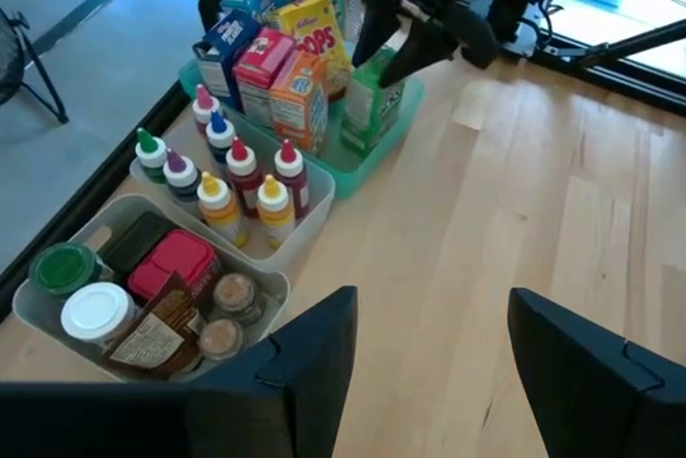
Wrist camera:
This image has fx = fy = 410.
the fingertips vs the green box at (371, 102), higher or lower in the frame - lower
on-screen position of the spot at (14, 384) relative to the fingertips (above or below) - below
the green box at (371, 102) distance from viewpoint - 0.46 m
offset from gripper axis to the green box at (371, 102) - left by 0.04 m; up by 0.04 m
